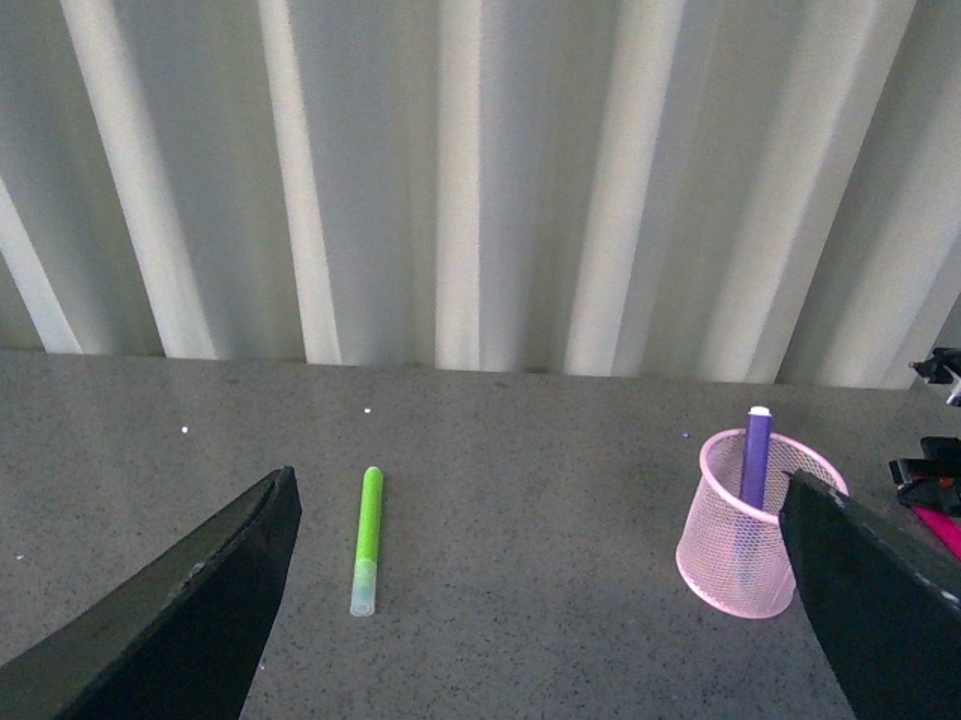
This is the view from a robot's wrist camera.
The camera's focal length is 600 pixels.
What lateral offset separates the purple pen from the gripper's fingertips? Right: 18.1cm.
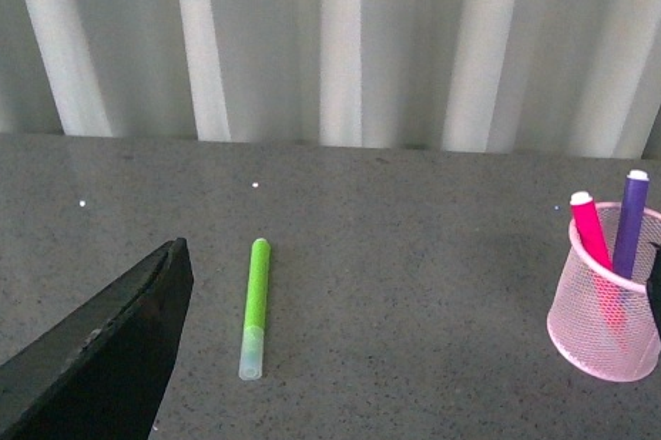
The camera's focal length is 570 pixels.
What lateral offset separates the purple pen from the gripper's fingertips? Right: 18.3cm.
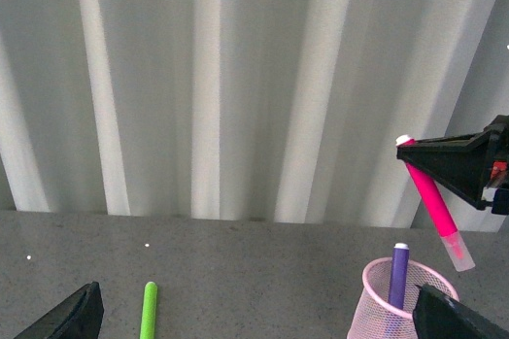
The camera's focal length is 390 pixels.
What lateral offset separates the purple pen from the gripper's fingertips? Right: 18.2cm.
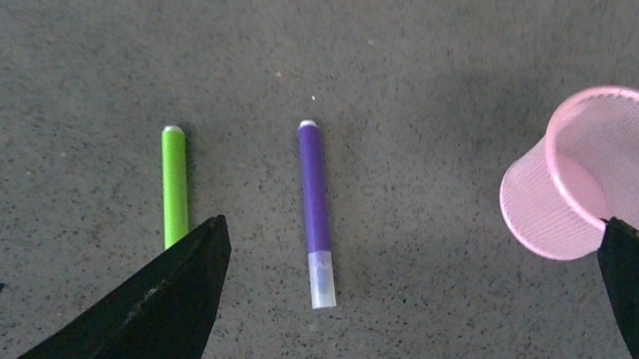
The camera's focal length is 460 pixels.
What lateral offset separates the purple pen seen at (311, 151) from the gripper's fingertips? Left: 5.0cm.
